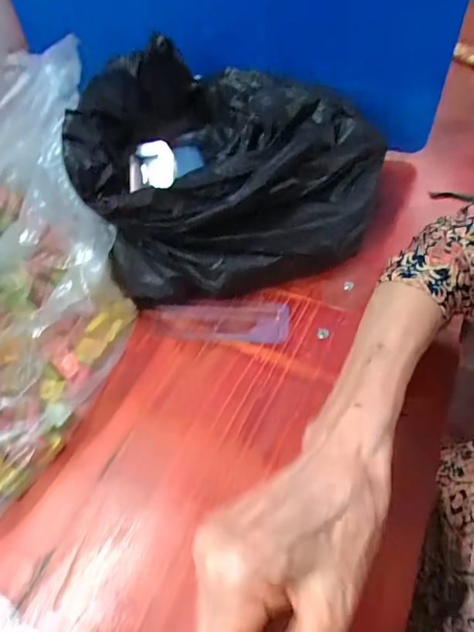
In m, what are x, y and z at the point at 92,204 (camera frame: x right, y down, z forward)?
(-0.123, -0.095, 0.364)

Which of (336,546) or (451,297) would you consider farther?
(451,297)

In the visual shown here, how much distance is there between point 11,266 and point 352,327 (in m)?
0.315

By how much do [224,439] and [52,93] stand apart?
1.139 ft

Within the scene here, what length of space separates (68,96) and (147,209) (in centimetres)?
14.2

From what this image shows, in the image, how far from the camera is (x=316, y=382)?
0.372 metres

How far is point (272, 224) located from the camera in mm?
399

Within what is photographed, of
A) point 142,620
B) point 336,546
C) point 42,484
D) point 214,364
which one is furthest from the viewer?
point 214,364

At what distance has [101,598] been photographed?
288 mm

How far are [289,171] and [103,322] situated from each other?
0.228 meters

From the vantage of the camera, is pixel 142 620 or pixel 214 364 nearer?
pixel 142 620

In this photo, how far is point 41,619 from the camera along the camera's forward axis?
0.919 feet

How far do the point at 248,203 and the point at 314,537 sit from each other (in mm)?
285

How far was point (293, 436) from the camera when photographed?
0.347 m

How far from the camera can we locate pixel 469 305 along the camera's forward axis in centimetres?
31.5

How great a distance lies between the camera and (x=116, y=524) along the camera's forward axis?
0.316 m

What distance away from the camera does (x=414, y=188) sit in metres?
0.601

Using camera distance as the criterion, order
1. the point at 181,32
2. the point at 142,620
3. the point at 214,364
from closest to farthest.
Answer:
the point at 142,620 → the point at 214,364 → the point at 181,32

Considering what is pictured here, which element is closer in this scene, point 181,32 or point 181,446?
point 181,446

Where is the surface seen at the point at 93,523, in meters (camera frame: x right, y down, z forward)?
(-0.106, 0.154, 0.319)

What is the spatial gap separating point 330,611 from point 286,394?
209mm

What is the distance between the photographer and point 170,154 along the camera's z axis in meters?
0.423

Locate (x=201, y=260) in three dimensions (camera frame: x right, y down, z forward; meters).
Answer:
(-0.034, -0.052, 0.403)
